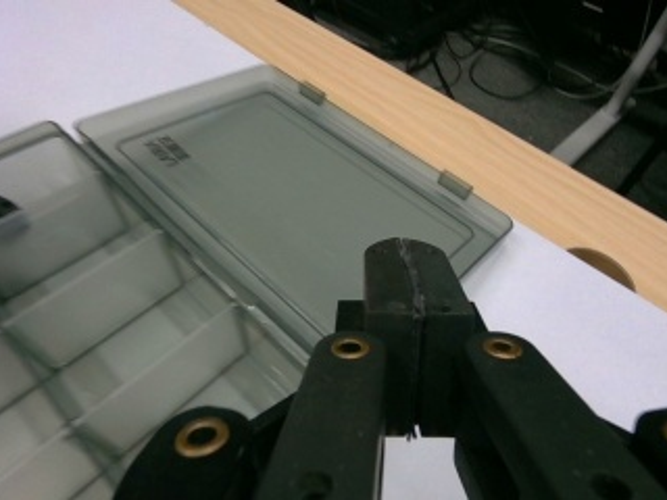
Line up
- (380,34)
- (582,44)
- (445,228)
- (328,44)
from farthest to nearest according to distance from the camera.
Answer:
(582,44), (380,34), (328,44), (445,228)

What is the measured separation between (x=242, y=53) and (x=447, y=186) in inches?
7.90

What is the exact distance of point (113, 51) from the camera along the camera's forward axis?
34.3 cm

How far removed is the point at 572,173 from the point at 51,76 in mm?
371

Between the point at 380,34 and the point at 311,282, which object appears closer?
the point at 311,282

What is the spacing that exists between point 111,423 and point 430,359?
0.418 feet

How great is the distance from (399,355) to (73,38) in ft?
1.261

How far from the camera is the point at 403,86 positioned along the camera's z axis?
0.369 m

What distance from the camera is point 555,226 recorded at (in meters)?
0.286

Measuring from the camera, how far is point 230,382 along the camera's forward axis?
0.633ft

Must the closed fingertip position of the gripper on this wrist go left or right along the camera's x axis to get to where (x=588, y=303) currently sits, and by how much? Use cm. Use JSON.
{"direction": "right", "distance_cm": 11.4}

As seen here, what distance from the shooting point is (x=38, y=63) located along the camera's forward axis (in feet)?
1.076

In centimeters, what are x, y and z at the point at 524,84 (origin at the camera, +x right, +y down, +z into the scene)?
(63.8, -55.3, 146.8)

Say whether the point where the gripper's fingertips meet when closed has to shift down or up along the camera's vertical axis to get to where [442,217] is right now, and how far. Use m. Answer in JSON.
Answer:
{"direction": "up", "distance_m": 0.027}

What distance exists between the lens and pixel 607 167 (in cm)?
124.9

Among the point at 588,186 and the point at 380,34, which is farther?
the point at 380,34

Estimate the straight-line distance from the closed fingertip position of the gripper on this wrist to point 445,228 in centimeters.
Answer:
14.5

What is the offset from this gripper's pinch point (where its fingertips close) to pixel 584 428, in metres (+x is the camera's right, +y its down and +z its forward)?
(0.014, 0.013, -0.059)

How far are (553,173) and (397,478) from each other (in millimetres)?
241

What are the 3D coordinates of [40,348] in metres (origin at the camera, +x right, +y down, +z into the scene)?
(-0.112, 0.038, 0.179)

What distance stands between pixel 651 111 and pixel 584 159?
39.6 cm

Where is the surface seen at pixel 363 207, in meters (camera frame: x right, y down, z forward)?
(0.018, -0.024, 0.258)

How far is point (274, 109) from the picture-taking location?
0.307m

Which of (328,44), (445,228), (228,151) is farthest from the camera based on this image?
(328,44)

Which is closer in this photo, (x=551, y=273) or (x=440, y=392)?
(x=440, y=392)

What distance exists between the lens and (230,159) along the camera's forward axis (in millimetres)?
277

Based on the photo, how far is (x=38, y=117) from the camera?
0.295m
